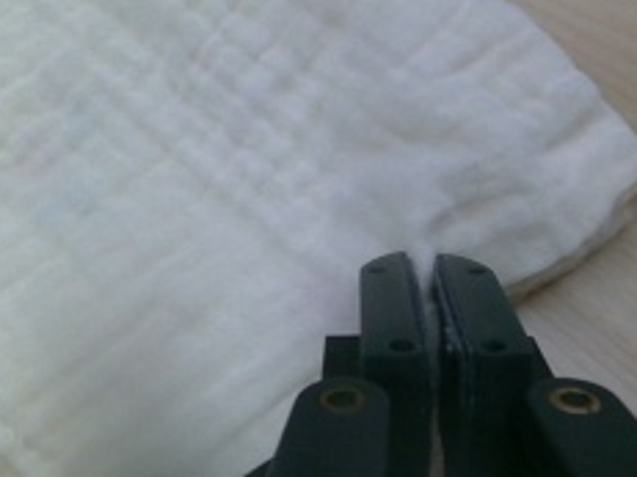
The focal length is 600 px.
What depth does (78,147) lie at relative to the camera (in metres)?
0.14

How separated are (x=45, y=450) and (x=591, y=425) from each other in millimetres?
83

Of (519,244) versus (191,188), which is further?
(191,188)

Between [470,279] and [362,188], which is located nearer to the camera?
[470,279]

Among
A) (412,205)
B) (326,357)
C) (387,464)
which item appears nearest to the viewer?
(387,464)

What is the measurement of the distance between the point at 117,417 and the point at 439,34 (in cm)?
9.8

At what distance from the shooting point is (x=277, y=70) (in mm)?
136

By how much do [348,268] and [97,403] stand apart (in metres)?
0.05

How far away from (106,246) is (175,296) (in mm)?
19

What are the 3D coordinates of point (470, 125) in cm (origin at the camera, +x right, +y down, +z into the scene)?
(2.9, -2.1, 11.3)

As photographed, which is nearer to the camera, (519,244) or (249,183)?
(519,244)

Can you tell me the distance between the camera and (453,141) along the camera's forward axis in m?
0.11

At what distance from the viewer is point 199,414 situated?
3.83 inches

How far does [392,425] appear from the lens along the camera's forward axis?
76mm

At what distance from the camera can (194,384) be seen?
10.0 centimetres

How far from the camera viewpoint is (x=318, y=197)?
0.380 ft

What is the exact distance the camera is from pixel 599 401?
66 millimetres

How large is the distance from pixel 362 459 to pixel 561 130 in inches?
2.94

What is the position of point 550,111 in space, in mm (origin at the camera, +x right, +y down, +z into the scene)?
(43, -24, 110)

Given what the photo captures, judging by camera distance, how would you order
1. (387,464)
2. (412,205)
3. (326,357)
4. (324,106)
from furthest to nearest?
(324,106) > (412,205) > (326,357) > (387,464)

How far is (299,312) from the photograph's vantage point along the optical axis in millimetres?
102

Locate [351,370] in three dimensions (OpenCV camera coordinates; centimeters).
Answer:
(0.5, 1.9, 8.3)

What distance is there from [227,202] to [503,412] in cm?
6.9
